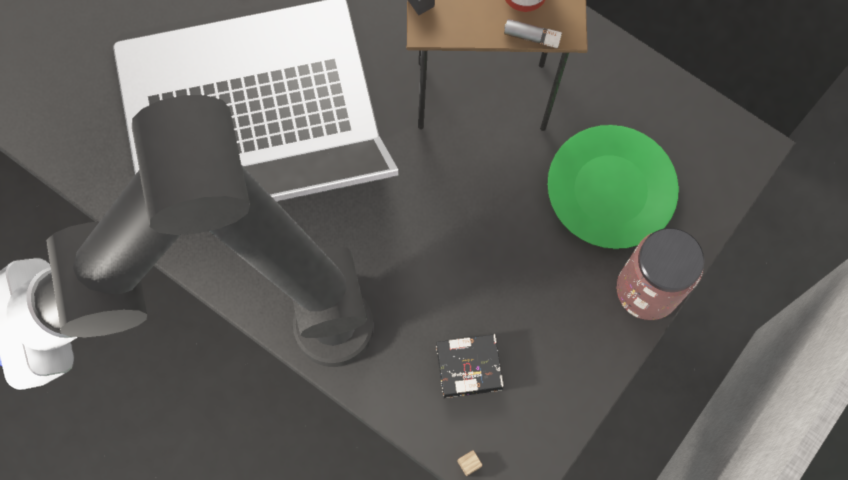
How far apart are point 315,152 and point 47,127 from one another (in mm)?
374

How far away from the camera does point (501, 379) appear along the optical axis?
150.5 cm

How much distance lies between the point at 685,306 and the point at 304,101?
1.022m

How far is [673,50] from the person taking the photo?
90.71 inches

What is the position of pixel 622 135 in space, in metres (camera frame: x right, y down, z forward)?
(0.272, -0.143, 1.623)

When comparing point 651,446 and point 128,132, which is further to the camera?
point 651,446

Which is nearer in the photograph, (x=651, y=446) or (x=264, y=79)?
(x=264, y=79)

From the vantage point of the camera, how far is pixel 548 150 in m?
1.631

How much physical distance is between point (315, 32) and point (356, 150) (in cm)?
21.2

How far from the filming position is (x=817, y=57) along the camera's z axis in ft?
6.656

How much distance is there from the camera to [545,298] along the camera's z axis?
1.568 m

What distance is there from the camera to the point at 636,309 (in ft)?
5.025

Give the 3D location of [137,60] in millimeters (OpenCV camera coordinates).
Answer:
(-398, -249, 1646)

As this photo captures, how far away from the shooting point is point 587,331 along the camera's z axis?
1.556 m

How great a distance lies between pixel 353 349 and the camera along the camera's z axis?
1507mm

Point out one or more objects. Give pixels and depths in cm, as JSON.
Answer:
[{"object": "battery", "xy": [532, 33], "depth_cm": 137.1}, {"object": "laptop", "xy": [271, 93], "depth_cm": 163.4}]

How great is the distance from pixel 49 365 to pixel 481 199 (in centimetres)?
65.2

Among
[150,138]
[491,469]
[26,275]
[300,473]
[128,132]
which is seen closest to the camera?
[150,138]
